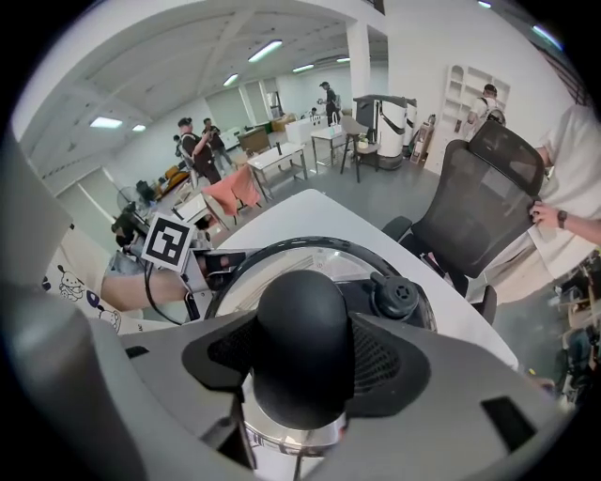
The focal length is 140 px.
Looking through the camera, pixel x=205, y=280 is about 17cm away.
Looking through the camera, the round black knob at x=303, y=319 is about 8cm away.
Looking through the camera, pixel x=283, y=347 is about 8cm away.
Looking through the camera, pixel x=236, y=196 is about 178cm away.
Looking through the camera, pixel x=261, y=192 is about 223cm away.
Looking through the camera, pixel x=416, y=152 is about 187cm away.
